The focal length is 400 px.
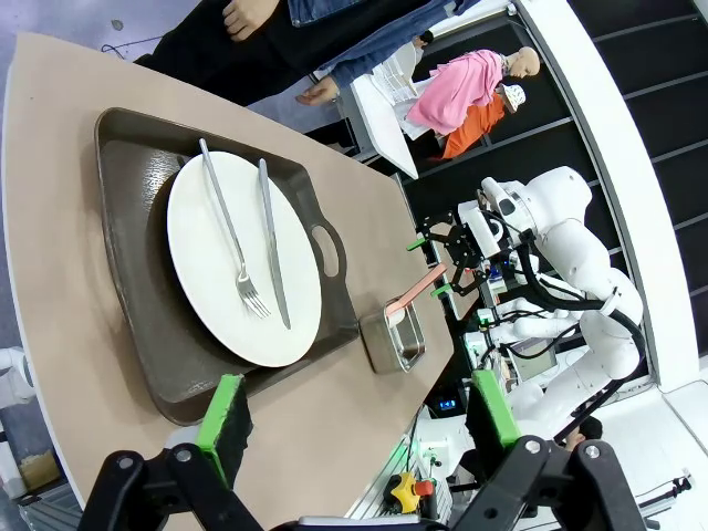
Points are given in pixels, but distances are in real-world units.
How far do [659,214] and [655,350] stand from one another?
159.0cm

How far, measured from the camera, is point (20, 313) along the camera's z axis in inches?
8.18

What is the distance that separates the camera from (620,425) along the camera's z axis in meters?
3.455

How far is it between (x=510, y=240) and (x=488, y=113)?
9.383 feet

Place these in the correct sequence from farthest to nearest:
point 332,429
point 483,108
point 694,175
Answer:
point 694,175 → point 483,108 → point 332,429

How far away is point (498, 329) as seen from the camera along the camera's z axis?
2158 millimetres

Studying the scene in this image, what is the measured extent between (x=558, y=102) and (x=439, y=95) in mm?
3429

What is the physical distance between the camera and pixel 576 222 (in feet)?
2.041

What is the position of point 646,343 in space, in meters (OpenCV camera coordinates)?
(3.512, 0.857, 3.851)

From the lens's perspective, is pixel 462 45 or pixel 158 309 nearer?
pixel 158 309

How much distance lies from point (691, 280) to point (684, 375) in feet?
3.721

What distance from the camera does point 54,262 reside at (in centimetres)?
24.4

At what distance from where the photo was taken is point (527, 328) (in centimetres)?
205.8

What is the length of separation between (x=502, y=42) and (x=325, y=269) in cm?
518.4

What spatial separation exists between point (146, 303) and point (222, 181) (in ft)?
0.592

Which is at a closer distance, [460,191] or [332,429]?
[332,429]

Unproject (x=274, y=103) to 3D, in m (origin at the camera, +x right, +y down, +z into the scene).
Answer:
(-0.563, -1.219, 2.703)

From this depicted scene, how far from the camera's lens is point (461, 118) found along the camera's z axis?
80.78 inches

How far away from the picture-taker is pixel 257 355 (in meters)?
0.397

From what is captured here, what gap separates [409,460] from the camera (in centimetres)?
102.3

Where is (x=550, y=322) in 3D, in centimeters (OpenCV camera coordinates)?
(111.2, 28.5, 206.5)

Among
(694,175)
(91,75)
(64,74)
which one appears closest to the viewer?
(64,74)

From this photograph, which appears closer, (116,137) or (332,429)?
(116,137)
